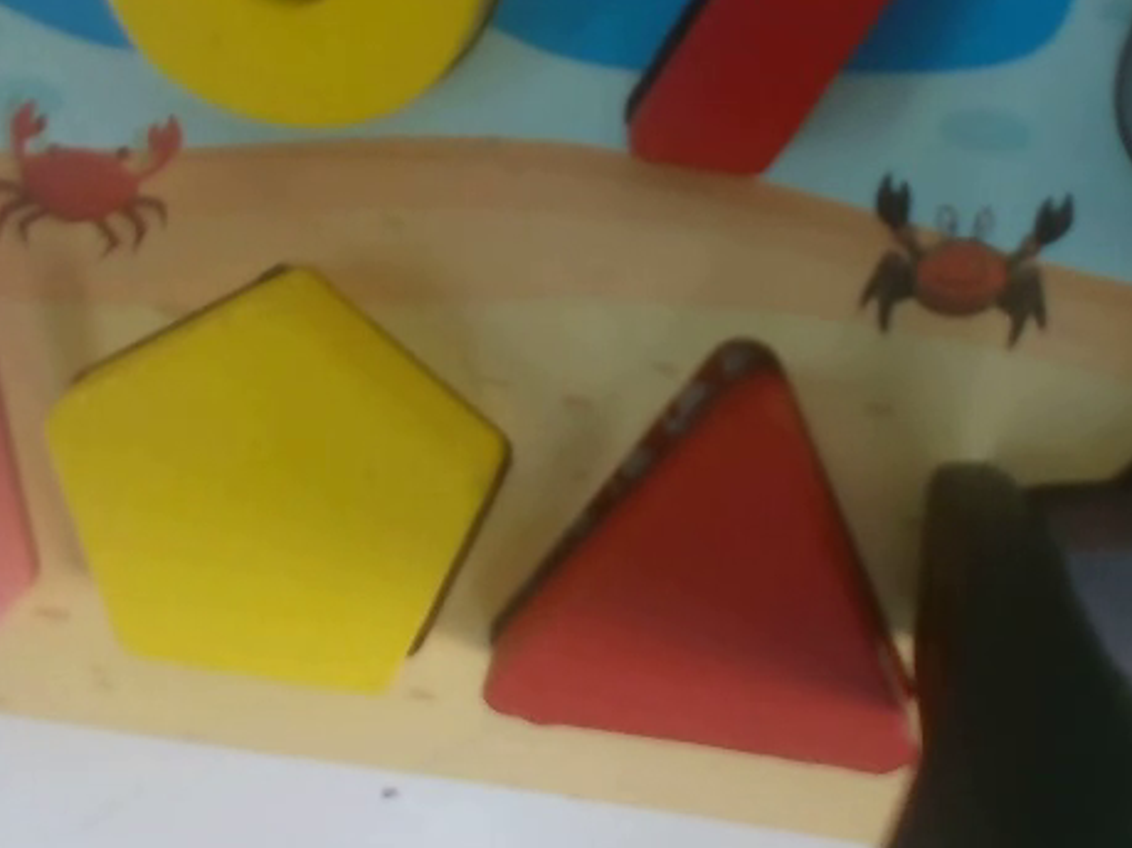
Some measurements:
Question: On which side should I place a label so it sits over the yellow pentagon, left or right?
Answer: left

Question: Where, right or left, would the yellow pentagon be in a top-bottom flipped copy of the picture?
Answer: left

